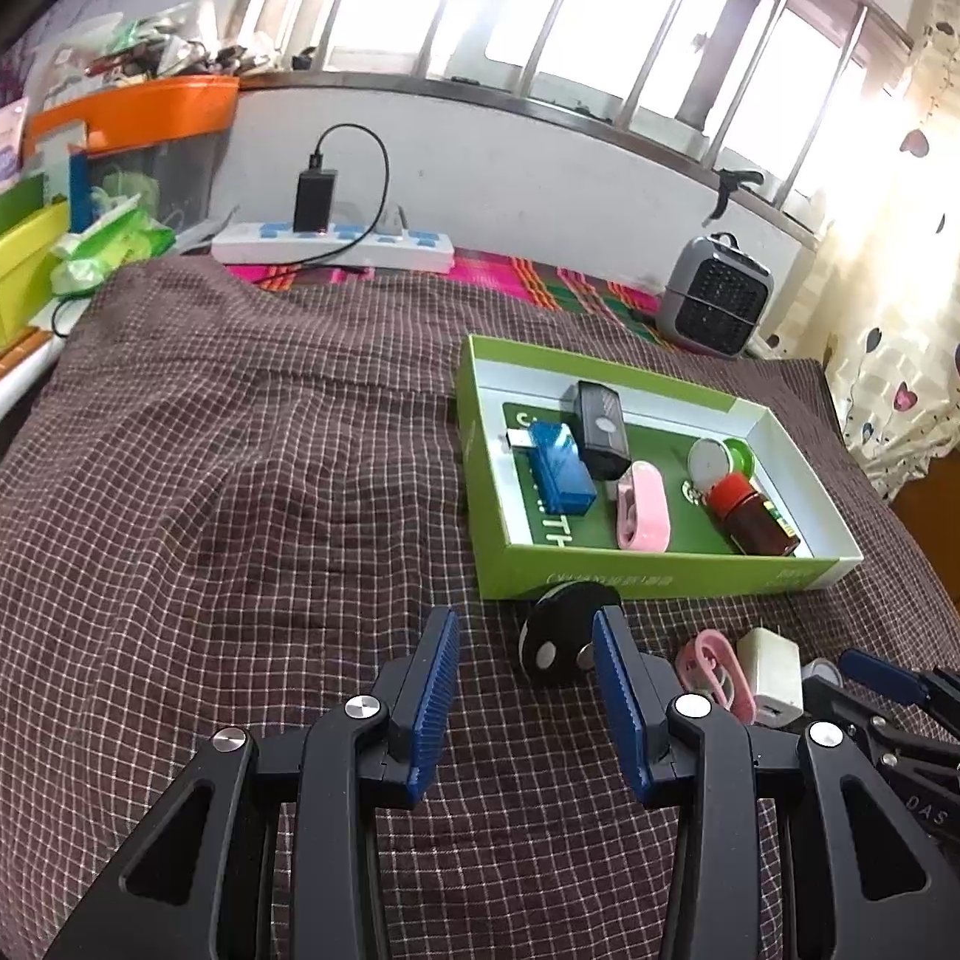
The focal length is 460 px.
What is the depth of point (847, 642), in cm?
22.7
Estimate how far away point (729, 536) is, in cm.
24.8
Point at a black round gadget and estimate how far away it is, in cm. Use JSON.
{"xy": [561, 636], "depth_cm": 15.2}
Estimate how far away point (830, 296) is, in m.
0.563
